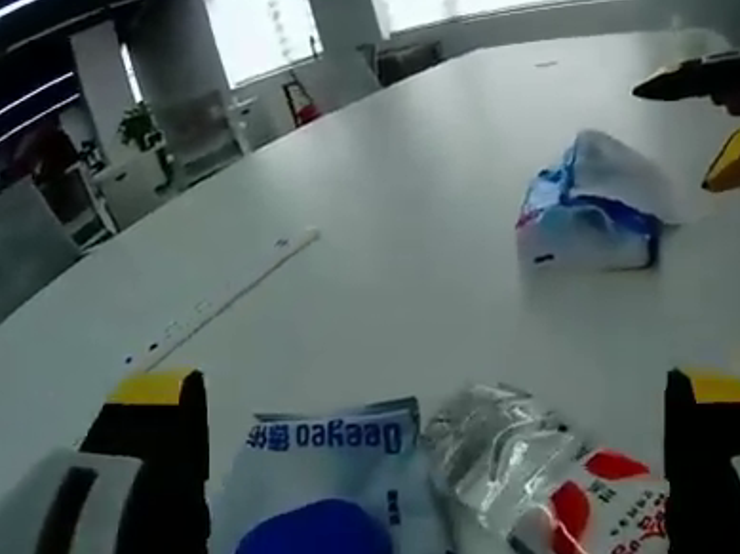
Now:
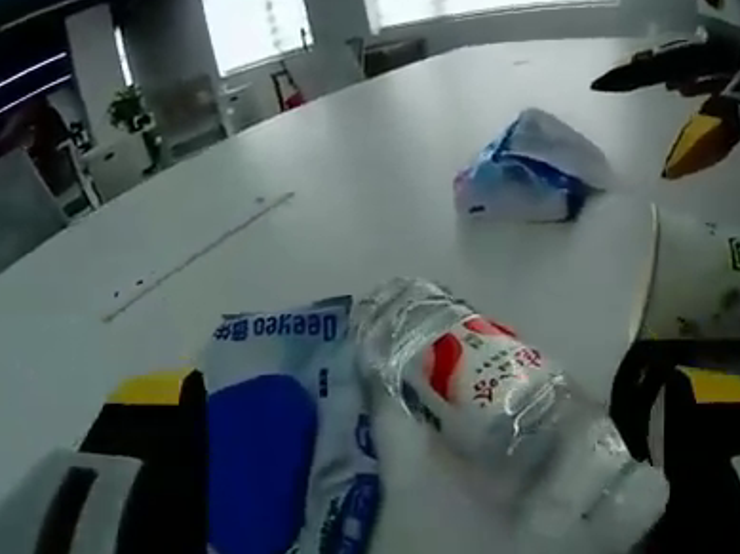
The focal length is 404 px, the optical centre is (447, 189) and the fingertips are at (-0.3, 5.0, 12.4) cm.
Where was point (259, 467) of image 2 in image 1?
out of view
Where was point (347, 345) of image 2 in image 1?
[416, 459]
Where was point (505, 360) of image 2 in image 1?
[643, 514]
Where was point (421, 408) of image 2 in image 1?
out of view
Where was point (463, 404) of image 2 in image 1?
out of view
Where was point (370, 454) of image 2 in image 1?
out of view
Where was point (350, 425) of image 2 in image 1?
out of view
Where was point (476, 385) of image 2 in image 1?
[614, 551]
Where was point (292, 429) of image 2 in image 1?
out of view
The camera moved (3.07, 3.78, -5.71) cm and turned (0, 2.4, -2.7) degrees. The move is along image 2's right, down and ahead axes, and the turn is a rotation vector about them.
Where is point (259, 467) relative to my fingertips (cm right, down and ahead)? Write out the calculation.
In image 1: out of view, so can't triangulate
Depth ≈ 14.1 cm
Right of the camera ≈ -8.8 cm
Down from the camera ≈ 13.0 cm
From the fingertips = (right, down, depth) − fingertips = (-8.8, 13.0, 14.1) − (-0.3, 5.0, 12.4) = (-8.5, 8.0, 1.7) cm
Would the fingertips close on that exact spot? no
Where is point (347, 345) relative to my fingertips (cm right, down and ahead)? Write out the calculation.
In image 1: (416, 459)
Lens distortion: too large to triangulate
Depth ≈ 21.7 cm
Right of the camera ≈ -5.8 cm
Down from the camera ≈ 9.0 cm
From the fingertips = (right, down, depth) − fingertips = (-5.8, 9.0, 21.7) − (-0.3, 5.0, 12.4) = (-5.5, 4.0, 9.3) cm
Would the fingertips close on that exact spot? no
